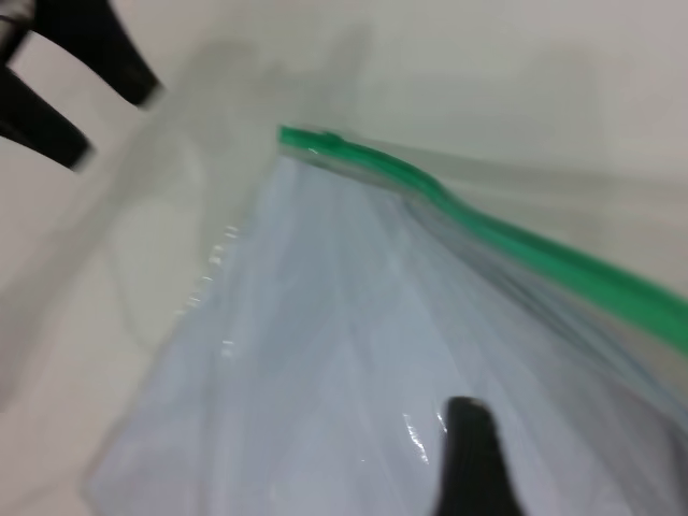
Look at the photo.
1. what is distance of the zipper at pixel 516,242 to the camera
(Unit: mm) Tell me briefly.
That's 263 mm.
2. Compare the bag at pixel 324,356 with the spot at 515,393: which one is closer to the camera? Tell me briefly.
Looks like the spot at 515,393.
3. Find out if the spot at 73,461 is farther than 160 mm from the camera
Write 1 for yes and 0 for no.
1
